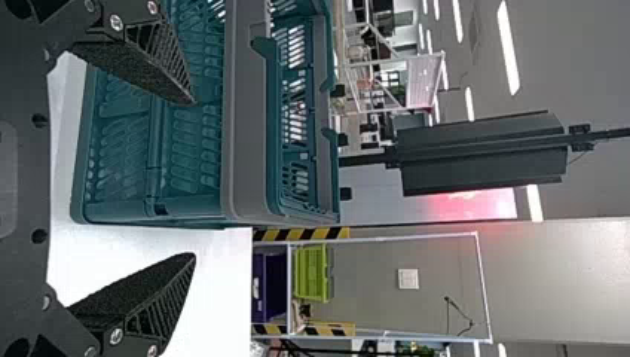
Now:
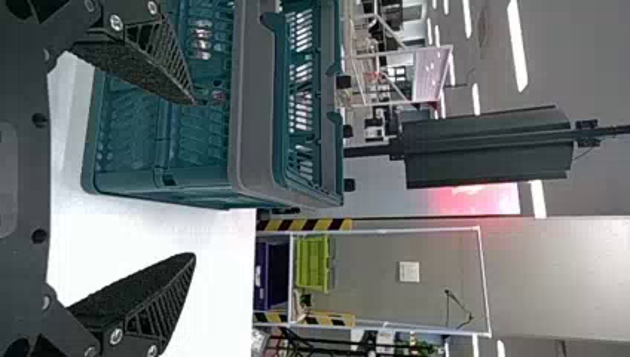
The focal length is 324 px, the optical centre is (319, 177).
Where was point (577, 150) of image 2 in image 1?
[571, 155]
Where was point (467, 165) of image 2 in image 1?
[463, 172]
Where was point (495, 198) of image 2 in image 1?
[491, 203]
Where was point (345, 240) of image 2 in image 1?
[343, 248]
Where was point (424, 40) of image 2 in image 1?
[416, 45]
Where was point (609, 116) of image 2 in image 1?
[601, 119]
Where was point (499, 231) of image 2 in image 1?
[497, 235]
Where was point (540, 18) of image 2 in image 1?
[529, 23]
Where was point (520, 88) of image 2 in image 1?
[513, 91]
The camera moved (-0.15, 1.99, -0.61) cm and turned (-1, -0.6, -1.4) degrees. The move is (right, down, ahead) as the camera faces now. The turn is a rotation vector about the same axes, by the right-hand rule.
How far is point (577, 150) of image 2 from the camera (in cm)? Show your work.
In image 1: (571, 155)
Lens distortion: small
With the camera's turn undone = (571, 155) rotated by (1, 0.6, 1.4) degrees = (577, 155)
Shift in y = 155 − 150 = 5 px, too small to triangulate
Depth ≈ 285.0 cm
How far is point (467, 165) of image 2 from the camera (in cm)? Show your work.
In image 1: (463, 172)
Lens distortion: small
With the camera's turn undone = (463, 172) rotated by (1, 0.6, 1.4) degrees = (467, 170)
Shift in y = 170 − 165 = 5 px, too small to triangulate
Depth ≈ 150.5 cm
